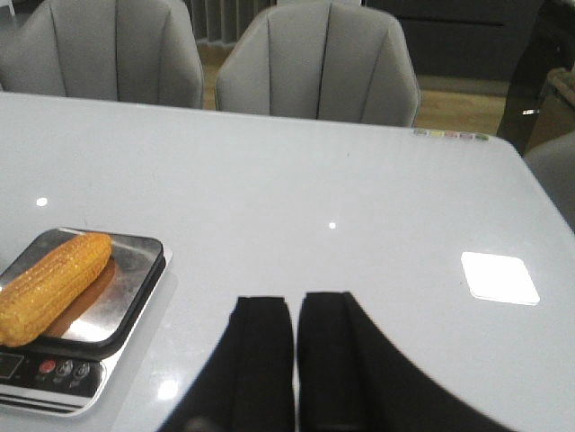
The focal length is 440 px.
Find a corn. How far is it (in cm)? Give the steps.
Pixel: (32, 301)
Edges: (31, 267), (68, 304)
Size in the image = sqrt((68 - 31)^2 + (304 - 267)^2) = 52 px
Actual size ≈ 4.5 cm
Depth = focal length * actual size / size in the image = 440 * 4.5 / 52 = 38.1 cm
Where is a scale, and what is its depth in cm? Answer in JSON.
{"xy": [55, 375], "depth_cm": 35.6}
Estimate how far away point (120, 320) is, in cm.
38.8
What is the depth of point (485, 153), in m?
0.776
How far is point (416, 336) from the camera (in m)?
0.438
